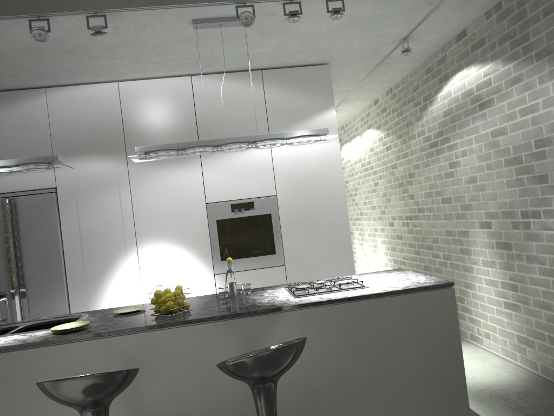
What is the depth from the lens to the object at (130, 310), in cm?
331.8
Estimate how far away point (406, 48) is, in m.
4.38
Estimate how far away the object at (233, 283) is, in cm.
340.4
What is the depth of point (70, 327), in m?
2.88
